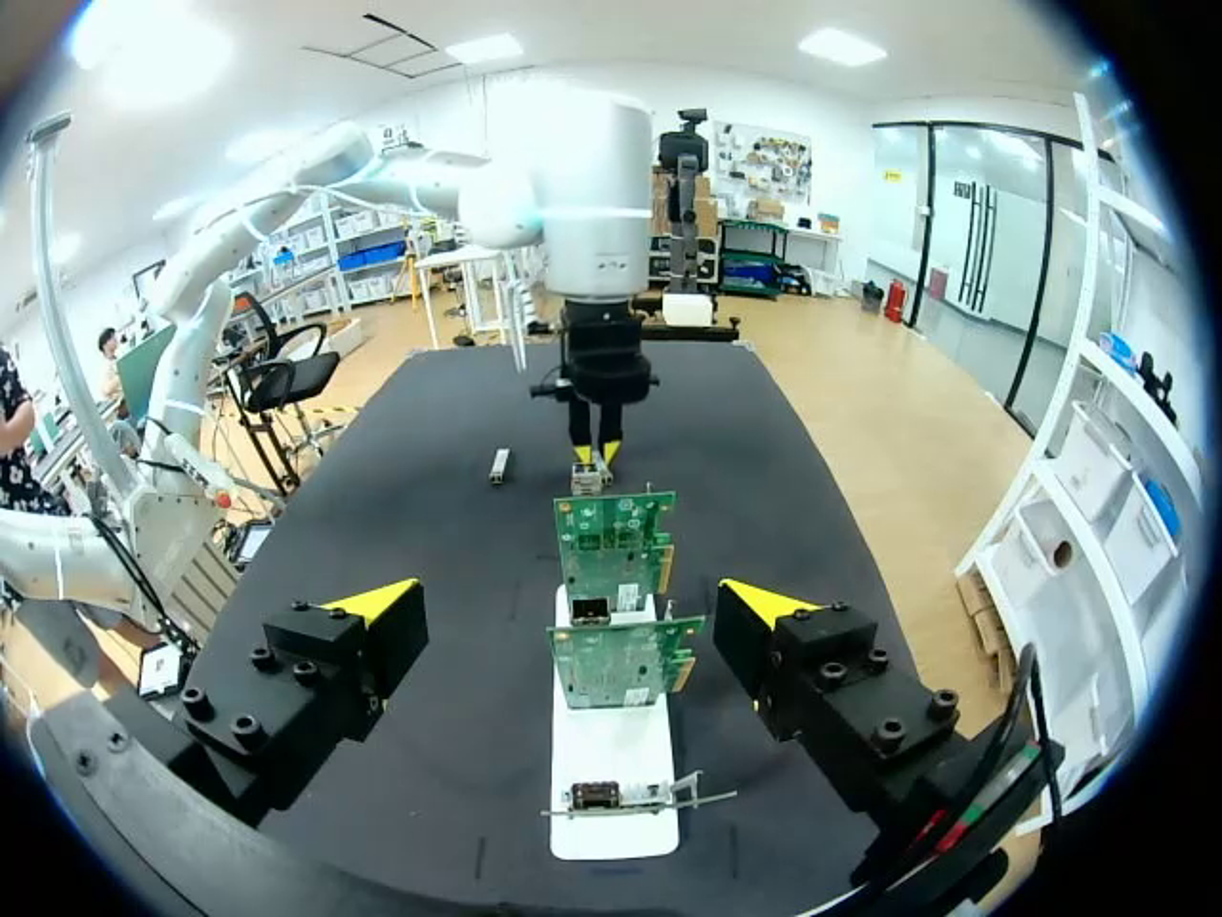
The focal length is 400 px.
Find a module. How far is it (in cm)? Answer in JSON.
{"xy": [613, 663], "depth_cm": 17.2}
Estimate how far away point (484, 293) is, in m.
2.641
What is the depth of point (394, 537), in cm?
37.8
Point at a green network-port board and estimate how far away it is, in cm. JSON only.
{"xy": [617, 558], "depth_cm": 23.9}
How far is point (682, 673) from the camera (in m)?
0.181
